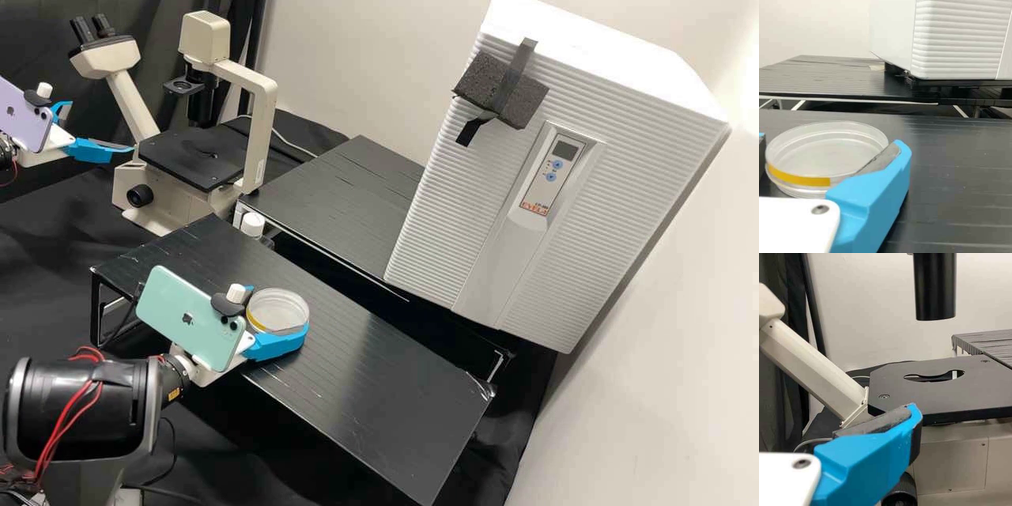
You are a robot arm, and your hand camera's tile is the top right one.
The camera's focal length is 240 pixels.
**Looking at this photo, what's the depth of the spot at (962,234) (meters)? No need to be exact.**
Approx. 0.13 m.

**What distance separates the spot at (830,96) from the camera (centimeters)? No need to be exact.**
Approx. 40 cm.

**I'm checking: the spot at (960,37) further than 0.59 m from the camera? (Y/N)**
N.

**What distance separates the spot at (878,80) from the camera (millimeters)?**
Approx. 515 mm.

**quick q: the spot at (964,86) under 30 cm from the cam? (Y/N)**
N.

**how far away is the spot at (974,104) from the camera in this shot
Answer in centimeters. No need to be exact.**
Approx. 41 cm.

